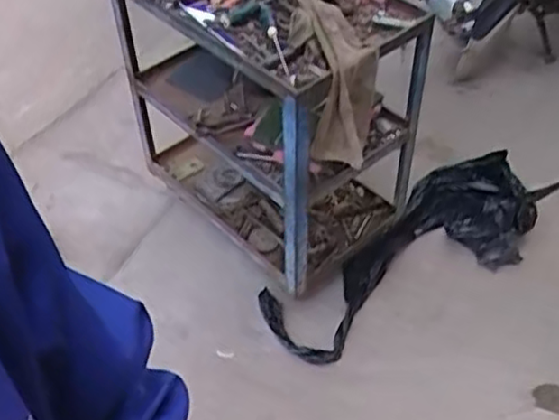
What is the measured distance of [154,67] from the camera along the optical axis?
205.7cm

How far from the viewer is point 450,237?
1.995 meters

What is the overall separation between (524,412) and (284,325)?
1.952ft

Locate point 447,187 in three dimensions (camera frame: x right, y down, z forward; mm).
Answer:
(487, -66, 2069)

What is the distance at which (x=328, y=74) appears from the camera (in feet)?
4.748

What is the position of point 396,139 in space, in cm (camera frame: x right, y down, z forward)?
(29.4, -17.8, 179.2)

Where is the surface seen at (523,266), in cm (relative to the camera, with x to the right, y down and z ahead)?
(65.0, 14.9, 191.5)

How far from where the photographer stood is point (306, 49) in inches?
57.83

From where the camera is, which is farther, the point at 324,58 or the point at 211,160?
the point at 211,160

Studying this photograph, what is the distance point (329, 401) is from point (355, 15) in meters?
0.908

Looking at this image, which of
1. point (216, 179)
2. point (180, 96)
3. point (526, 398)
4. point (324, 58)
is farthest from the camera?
point (216, 179)

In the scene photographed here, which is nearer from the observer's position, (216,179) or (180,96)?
(180,96)

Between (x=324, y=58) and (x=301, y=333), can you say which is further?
(x=301, y=333)

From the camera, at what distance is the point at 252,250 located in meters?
1.894

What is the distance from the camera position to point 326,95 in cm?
143.0

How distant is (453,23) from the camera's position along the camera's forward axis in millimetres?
2449

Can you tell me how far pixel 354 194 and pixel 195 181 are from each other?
489mm

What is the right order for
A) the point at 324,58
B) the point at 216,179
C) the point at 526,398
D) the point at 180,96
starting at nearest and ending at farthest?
1. the point at 324,58
2. the point at 526,398
3. the point at 180,96
4. the point at 216,179

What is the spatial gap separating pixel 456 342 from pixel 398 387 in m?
0.200

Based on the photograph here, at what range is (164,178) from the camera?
2174 millimetres

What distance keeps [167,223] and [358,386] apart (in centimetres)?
80.3

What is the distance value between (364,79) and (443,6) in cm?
124.1

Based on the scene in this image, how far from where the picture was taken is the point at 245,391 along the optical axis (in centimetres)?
182.5
